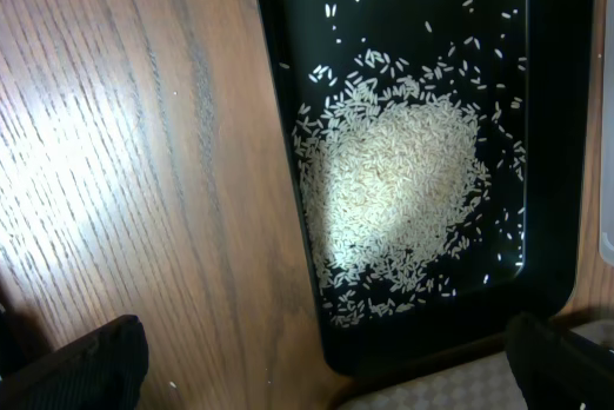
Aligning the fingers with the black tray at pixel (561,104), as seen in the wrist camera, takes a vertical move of 1.9 cm up.
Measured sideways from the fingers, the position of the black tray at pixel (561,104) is 15.6 cm right.
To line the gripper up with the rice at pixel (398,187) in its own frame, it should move 5.1 cm right and 3.6 cm down.
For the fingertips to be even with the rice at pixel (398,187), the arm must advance 16.7 cm.
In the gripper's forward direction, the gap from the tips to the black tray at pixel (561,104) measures 18.0 cm.
